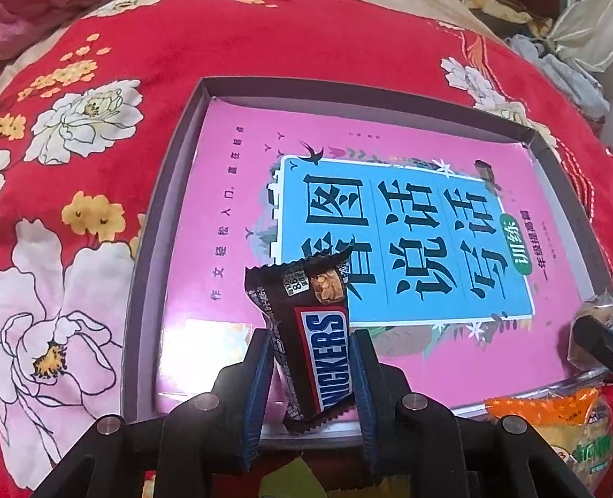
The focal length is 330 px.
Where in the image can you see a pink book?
(374,235)

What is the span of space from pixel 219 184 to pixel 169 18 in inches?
11.67

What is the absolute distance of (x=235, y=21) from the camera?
0.32 meters

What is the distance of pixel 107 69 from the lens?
9.52 inches

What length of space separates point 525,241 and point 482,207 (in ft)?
0.14

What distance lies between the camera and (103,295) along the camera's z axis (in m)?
0.15

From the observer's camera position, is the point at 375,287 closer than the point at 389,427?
No

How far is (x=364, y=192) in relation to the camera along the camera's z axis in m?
0.21

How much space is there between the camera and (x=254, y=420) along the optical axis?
7.8cm

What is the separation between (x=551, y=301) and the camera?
0.18 m

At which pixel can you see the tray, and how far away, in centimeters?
[161,220], 15.8 centimeters

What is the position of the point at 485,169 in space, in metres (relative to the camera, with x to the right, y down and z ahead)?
(0.147, -0.066, 0.238)

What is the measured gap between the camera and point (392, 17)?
0.41 meters

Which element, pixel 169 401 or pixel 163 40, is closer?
pixel 169 401

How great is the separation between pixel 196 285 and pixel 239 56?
240 millimetres

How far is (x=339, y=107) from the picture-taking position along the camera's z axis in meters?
0.24

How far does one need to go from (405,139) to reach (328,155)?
6.9 cm

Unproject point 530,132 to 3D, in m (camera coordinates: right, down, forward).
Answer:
(0.208, -0.111, 0.243)

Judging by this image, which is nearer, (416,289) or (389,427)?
(389,427)

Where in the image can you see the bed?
[53, 64]
